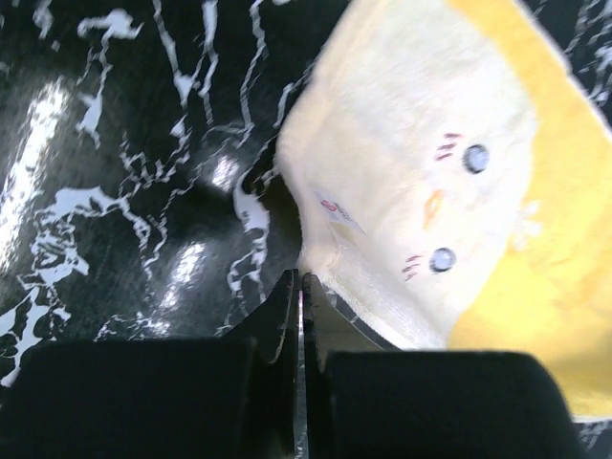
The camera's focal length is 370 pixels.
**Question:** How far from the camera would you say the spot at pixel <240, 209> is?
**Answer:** Approx. 7.9 inches.

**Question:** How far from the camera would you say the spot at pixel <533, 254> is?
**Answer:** Approx. 12.0 inches.

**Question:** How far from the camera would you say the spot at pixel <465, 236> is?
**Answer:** Approx. 10.4 inches.

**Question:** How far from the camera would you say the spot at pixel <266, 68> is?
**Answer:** Approx. 7.3 inches.

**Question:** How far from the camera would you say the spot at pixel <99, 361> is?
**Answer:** Approx. 1.3 inches.

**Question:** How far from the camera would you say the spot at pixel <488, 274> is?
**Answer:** Approx. 11.4 inches.

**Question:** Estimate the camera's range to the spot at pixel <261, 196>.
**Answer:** Approx. 8.0 inches.

